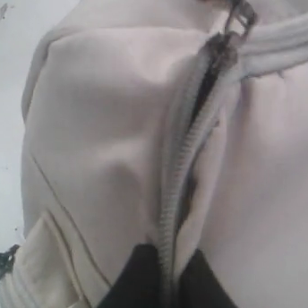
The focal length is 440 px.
depth of the zipper at 187,148
Answer in cm. Leave out the unit.
Answer:
11.6
Is the gripper's aim off the zipper at 187,148 by no more than 2 cm?
Answer:
no
